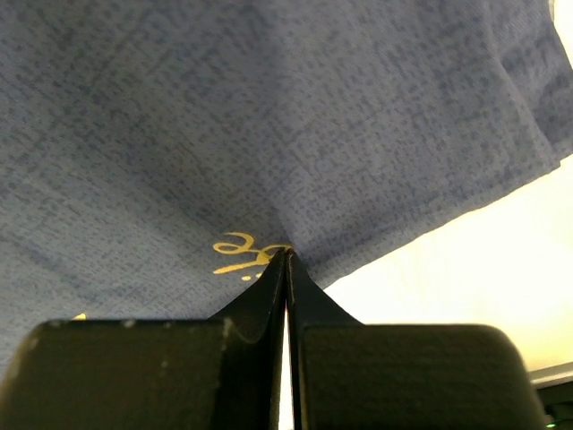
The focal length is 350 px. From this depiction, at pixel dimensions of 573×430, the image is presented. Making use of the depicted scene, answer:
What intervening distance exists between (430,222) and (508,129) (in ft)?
0.136

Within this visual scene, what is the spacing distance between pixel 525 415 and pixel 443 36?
0.101 m

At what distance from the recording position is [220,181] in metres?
0.120

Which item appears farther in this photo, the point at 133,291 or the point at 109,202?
the point at 133,291

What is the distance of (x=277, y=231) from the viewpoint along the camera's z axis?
134 mm

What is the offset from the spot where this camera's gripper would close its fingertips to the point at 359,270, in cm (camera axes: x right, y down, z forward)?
(3.2, 0.7, 0.7)

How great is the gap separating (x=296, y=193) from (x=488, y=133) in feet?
0.221

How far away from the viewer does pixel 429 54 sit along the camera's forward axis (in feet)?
0.338

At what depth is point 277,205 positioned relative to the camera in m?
0.127

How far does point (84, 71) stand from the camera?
96 mm

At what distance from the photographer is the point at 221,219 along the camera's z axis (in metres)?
0.129

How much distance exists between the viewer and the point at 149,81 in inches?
3.91

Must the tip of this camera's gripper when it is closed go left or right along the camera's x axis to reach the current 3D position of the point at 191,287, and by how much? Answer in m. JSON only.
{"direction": "left", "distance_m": 0.041}

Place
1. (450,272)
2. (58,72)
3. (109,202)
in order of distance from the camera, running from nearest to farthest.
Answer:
(58,72) → (109,202) → (450,272)

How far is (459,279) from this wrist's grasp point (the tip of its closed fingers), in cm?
8.8

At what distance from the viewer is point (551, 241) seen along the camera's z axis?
0.160 meters

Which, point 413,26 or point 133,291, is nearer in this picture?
point 413,26

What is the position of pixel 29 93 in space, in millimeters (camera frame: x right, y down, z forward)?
(-73, -35, 97)

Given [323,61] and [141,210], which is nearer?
[323,61]

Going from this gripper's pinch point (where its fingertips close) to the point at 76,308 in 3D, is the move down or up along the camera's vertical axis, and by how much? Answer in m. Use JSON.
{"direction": "down", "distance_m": 0.022}

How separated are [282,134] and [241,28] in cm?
3.3

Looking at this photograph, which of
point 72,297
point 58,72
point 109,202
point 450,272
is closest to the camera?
point 58,72

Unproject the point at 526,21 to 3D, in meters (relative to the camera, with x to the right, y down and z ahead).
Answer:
(0.068, -0.056, 0.099)

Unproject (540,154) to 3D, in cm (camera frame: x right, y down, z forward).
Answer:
(8.8, -2.2, 12.2)

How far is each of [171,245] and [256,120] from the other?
5.9cm

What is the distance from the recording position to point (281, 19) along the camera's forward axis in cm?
9.3

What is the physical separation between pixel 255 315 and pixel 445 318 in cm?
14.3
